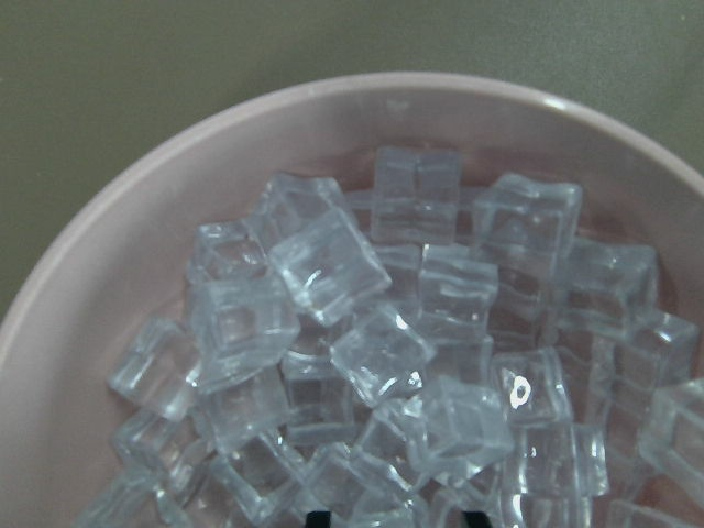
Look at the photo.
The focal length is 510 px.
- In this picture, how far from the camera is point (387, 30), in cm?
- 20.8 cm.
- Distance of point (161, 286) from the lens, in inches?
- 5.9 in.
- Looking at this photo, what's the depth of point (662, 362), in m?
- 0.140 m.
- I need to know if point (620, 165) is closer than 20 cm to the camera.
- Yes.
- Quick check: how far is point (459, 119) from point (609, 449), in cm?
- 10.6 cm.
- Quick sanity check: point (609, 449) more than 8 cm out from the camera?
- Yes.
